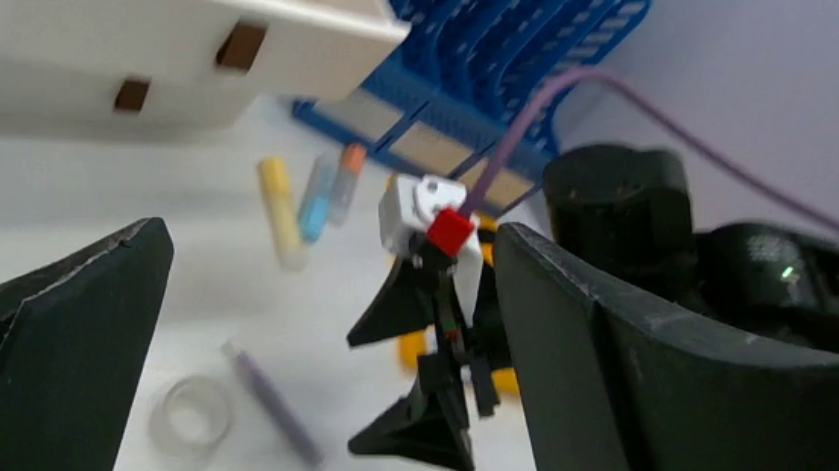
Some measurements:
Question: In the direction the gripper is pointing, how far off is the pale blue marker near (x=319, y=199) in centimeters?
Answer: 26

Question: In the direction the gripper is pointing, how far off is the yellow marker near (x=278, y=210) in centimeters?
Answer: 24

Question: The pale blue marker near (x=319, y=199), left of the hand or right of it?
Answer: left

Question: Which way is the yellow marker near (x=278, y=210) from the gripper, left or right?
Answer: left

